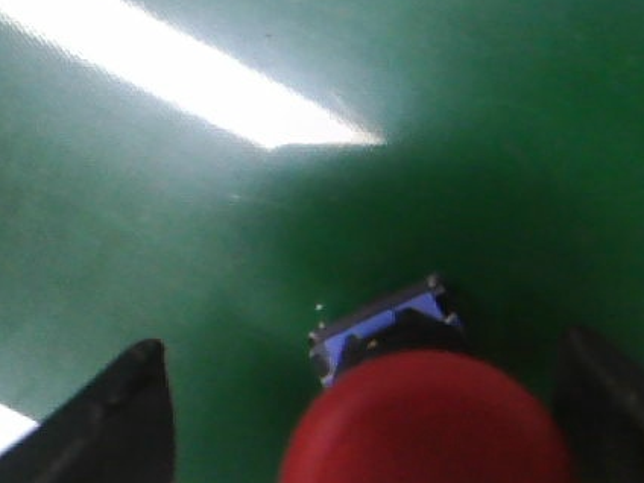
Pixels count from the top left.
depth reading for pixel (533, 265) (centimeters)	16.6
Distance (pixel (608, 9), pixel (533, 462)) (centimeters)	11.0
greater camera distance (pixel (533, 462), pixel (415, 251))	pixel (415, 251)
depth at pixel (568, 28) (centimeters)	16.1
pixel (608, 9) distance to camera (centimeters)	16.0
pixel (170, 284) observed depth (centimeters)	17.0
